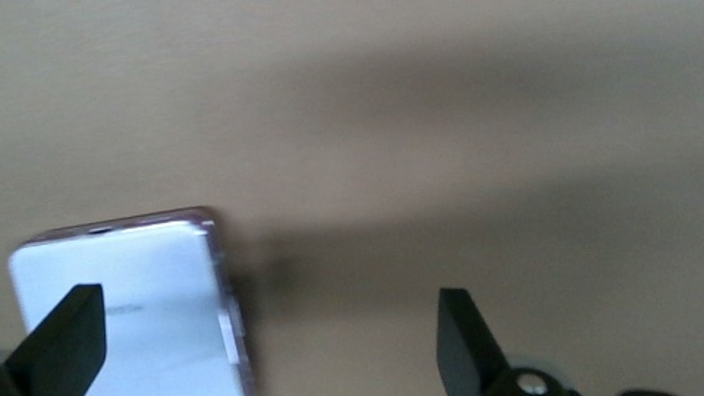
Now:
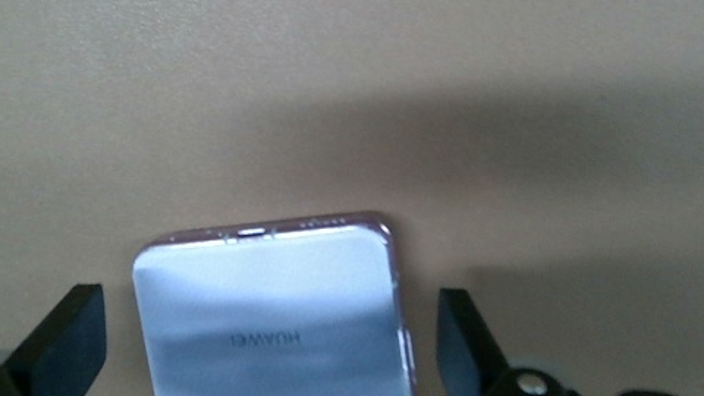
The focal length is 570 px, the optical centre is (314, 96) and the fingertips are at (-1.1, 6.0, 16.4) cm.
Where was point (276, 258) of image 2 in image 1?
[117, 250]
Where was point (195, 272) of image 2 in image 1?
[57, 263]
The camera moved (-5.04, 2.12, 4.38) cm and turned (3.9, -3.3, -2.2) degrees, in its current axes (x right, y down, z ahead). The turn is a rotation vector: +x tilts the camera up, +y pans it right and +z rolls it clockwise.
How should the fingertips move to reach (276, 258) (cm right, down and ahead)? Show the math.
Match in image 1: (117, 250)
Lens distortion: small
Without the rotation = (117, 250) rotated by (-3.9, 3.3, 2.2) degrees = (143, 282)
Disparity in x = 143 - 276 = -133 px
Pixels from centre = 143 - 314 = -171 px
Depth = (focal length * move right - pixels from centre * move ahead) / disparity = (570 * (-5.04) - (-171) * 4.38) / (-133) = (-2872.8 - (-748.98)) / (-133) = -2123.82 / (-133) = 16.0 cm
Right of the camera = (x - centre x) * depth / focal length = (276 - 314) * 16.0 / 570 = -1.1 cm
Down from the camera = (y - centre y) * depth / focal length = (258 - 96) * 16.0 / 570 = 4.5 cm
Offset = (right, down, depth) - fingertips = (-1.1, 4.5, 16.0) - (-1.1, 6.0, 16.4) = (0.0, -1.5, -0.4) cm
Would closing now pinch that exact spot? maybe
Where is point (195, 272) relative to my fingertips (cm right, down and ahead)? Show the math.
Match in image 1: (57, 263)
Lens distortion: small
Without the rotation = (57, 263) rotated by (-3.9, 3.3, 2.2) degrees = (84, 292)
Disparity in x = 84 - 195 = -111 px
Pixels from centre = 84 - 314 = -230 px
Depth = (focal length * move right - pixels from centre * move ahead) / disparity = (570 * (-5.04) - (-230) * 4.38) / (-111) = (-2872.8 - (-1007.4)) / (-111) = -1865.4 / (-111) = 16.8 cm
Right of the camera = (x - centre x) * depth / focal length = (195 - 314) * 16.8 / 570 = -3.5 cm
Down from the camera = (y - centre y) * depth / focal length = (272 - 96) * 16.8 / 570 = 5.2 cm
Offset = (right, down, depth) - fingertips = (-3.5, 5.2, 16.8) - (-1.1, 6.0, 16.4) = (-2.4, -0.8, 0.4) cm
Would closing now pinch that exact spot? maybe
